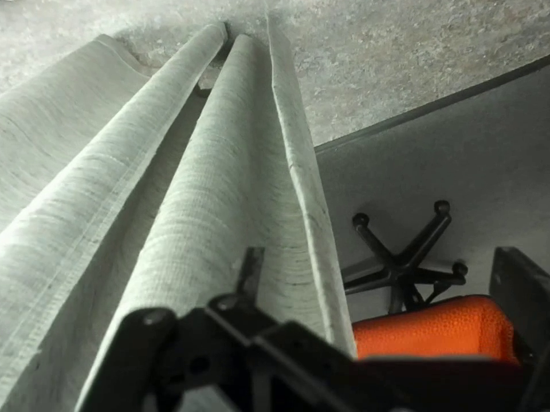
farther from camera: the swivel chair at pixel column 431, row 331 or the point at column 490, row 137? Answer: the point at column 490, row 137
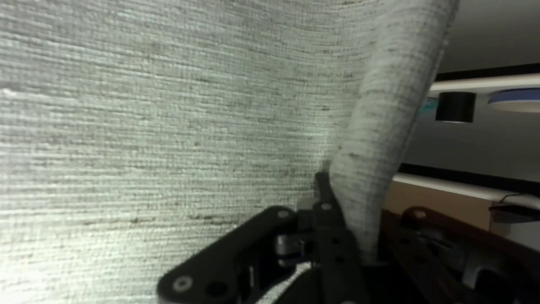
farther from camera: the point at column 431, row 275 or the point at column 333, row 188? Answer: the point at column 333, row 188
